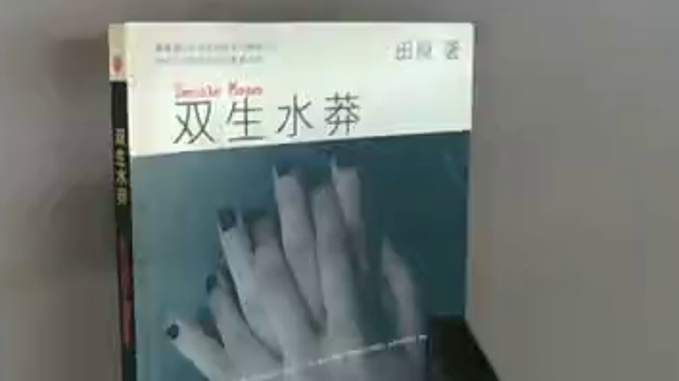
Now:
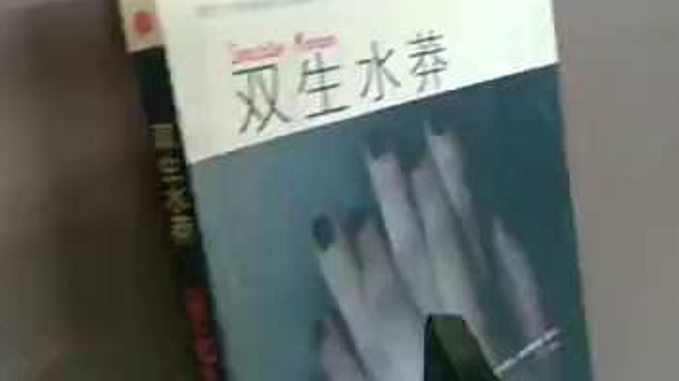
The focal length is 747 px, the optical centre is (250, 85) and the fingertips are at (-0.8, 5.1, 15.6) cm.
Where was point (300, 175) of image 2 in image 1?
[216, 177]
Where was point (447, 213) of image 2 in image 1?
[340, 226]
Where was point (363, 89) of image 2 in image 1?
[280, 126]
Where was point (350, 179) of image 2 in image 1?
[257, 187]
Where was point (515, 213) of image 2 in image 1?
[406, 238]
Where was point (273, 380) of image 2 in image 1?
[169, 304]
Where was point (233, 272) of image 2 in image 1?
[152, 230]
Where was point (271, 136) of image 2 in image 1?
[197, 148]
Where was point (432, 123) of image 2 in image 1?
[337, 159]
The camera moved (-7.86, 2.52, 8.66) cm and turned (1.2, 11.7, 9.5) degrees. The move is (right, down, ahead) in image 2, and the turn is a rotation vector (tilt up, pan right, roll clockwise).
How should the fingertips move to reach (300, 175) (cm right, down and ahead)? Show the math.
Match in image 1: (216, 177)
Lens distortion: small
Without the rotation = (216, 177) rotated by (-1.2, -11.7, -9.5) degrees = (78, 213)
Disparity in x = 78 - 300 = -222 px
Pixels from centre = 78 - 250 = -172 px
Depth = (focal length * move right - pixels from centre * move ahead) / disparity = (747 * (-7.86) - (-172) * 8.66) / (-222) = (-5871.42 - (-1489.52)) / (-222) = -4381.9 / (-222) = 19.7 cm
Right of the camera = (x - centre x) * depth / focal length = (300 - 250) * 19.7 / 747 = 1.3 cm
Down from the camera = (y - centre y) * depth / focal length = (175 - 85) * 19.7 / 747 = 2.4 cm
From the fingertips = (right, down, depth) - fingertips = (1.3, 2.4, 19.7) - (-0.8, 5.1, 15.6) = (2.1, -2.7, 4.1) cm
Between the fingers? no
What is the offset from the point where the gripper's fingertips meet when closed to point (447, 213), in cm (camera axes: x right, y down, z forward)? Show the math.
Match in image 1: (340, 226)
Lens distortion: small
Without the rotation = (340, 226) rotated by (-1.2, -11.7, -9.5) degrees = (211, 237)
Disparity in x = 211 - 447 = -236 px
Pixels from centre = 211 - 250 = -39 px
Depth = (focal length * move right - pixels from centre * move ahead) / disparity = (747 * (-7.86) - (-39) * 8.66) / (-236) = (-5871.42 - (-337.74)) / (-236) = -5533.68 / (-236) = 23.4 cm
Right of the camera = (x - centre x) * depth / focal length = (447 - 250) * 23.4 / 747 = 6.2 cm
Down from the camera = (y - centre y) * depth / focal length = (213 - 85) * 23.4 / 747 = 4.0 cm
From the fingertips = (right, down, depth) - fingertips = (6.2, 4.0, 23.4) - (-0.8, 5.1, 15.6) = (7.0, -1.1, 7.8) cm
Between the fingers? no
